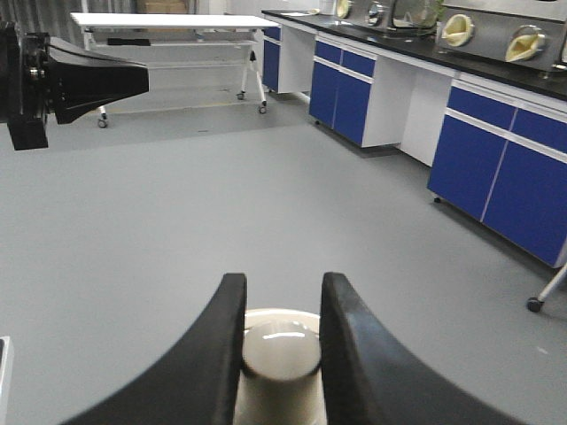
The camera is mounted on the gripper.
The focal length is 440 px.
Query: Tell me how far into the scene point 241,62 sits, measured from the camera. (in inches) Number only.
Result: 146.0
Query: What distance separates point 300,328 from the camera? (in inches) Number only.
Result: 4.4
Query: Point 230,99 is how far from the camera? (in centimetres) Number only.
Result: 409.3
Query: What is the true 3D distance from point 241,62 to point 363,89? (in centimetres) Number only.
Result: 133.6
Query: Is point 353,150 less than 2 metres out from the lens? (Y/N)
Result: N
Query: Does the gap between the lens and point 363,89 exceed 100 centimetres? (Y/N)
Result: Y
